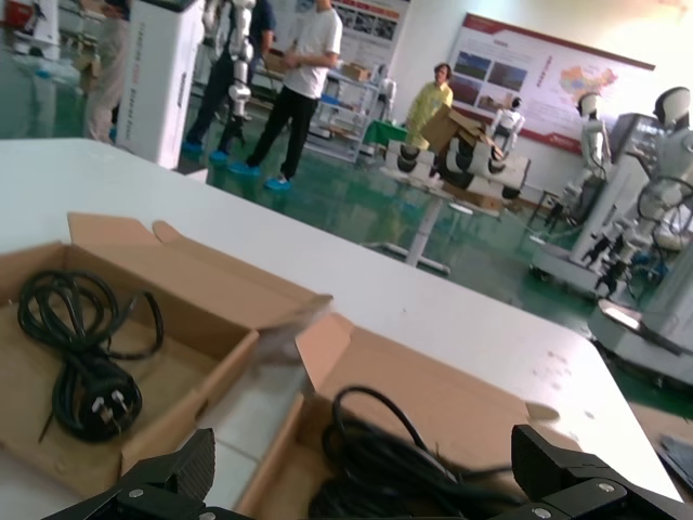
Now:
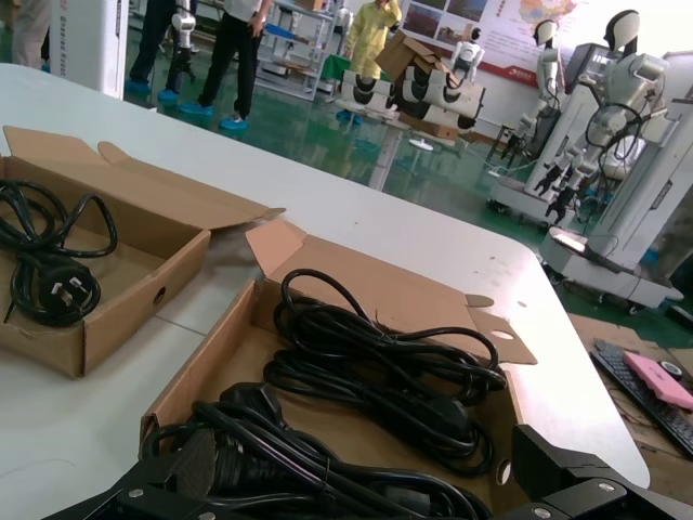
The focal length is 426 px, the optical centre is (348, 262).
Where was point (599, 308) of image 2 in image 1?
[659, 393]
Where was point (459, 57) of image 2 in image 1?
[499, 124]
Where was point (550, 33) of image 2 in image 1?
[594, 105]
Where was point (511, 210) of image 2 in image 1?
[555, 278]
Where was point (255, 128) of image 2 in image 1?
[297, 187]
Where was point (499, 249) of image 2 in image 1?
[557, 343]
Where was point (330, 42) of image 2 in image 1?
[374, 109]
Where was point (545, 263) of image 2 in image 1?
[595, 339]
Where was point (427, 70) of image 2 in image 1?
[471, 143]
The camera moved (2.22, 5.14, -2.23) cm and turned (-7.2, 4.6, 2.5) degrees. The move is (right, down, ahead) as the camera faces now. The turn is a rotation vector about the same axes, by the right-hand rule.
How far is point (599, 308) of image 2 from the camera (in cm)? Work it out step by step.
Match in image 1: (659, 393)
Lens distortion: small
Corrected for the turn = (659, 393) rotated by (7.2, -4.6, -2.5) degrees = (606, 319)
Shift in y = 319 − 308 = 11 px
Pixels from centre = 319 − 262 = 57 px
Depth = (focal length × move down − pixels from centre × move ahead) ÷ shift = (426 × 5.14 − 57 × (-2.23)) ÷ 11 = (2189.64 − (-127.11)) ÷ 11 = 2316.75 ÷ 11 = 210.6 cm
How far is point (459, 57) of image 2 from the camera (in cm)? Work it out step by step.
Match in image 1: (499, 124)
Lens distortion: small
Corrected for the turn = (499, 124) rotated by (7.2, -4.6, -2.5) degrees = (461, 60)
Shift in y = 60 − 57 = 3 px, too small to triangulate
Depth ≈ 445.5 cm
